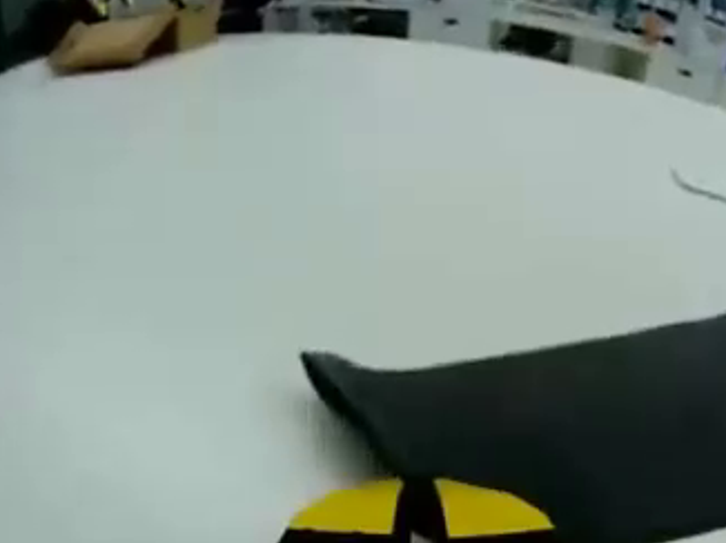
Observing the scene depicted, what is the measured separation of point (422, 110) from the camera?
1.671ft

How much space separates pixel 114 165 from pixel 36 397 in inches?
10.74

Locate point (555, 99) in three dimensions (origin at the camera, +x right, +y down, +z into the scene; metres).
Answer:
(0.268, -0.249, 0.602)

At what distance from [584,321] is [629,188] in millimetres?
212

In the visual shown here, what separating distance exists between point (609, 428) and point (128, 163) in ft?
1.393

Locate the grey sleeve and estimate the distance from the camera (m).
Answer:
(620, 428), 0.164 m

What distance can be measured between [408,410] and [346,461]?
0.101 ft

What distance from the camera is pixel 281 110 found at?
506 mm

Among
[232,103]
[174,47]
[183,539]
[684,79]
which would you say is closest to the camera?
[183,539]

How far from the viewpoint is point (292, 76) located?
647 mm

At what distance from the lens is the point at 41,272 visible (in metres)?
0.256

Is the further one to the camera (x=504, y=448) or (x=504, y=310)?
(x=504, y=310)

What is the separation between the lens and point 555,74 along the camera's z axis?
0.758 metres

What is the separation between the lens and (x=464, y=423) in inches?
6.63

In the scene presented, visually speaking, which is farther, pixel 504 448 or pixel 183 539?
pixel 504 448

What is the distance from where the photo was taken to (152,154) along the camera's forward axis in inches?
15.99

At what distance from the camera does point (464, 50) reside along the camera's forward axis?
0.891 meters

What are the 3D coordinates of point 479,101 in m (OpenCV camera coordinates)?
(0.143, -0.216, 0.556)
